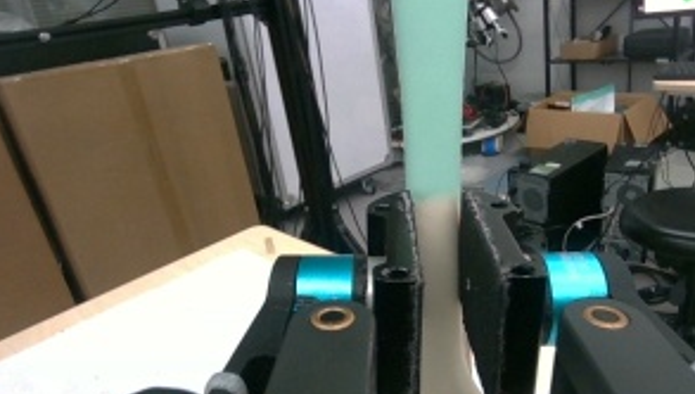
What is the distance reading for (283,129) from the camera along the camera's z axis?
184.9 cm

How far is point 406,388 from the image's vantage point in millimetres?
75

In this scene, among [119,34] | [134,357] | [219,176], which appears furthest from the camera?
[219,176]

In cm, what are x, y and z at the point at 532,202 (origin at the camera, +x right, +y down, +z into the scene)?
(63.9, 2.1, 173.9)

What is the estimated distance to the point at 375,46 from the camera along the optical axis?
8.787 ft

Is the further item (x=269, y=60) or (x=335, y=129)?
(x=335, y=129)

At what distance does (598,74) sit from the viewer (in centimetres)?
318.5

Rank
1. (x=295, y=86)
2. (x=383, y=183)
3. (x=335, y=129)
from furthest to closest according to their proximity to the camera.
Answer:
1. (x=383, y=183)
2. (x=335, y=129)
3. (x=295, y=86)

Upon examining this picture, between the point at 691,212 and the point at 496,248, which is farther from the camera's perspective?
the point at 691,212

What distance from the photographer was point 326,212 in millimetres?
1666

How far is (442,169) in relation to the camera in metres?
0.10

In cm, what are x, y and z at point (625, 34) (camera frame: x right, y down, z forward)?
(169.7, -99.5, 306.5)

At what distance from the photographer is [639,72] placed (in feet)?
9.84

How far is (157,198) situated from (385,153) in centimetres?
126.2

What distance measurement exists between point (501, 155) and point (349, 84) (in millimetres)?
1030

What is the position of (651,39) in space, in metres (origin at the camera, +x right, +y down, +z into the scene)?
(1.722, -0.896, 2.831)

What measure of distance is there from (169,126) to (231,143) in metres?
0.27

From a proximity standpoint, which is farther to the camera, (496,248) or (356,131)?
(356,131)

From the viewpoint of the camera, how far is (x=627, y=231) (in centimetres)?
109.1

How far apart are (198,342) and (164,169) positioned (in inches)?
62.02

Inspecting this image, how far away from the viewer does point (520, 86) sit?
3.47 m

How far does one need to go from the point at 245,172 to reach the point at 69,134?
2.247ft

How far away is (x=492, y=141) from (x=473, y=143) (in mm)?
114
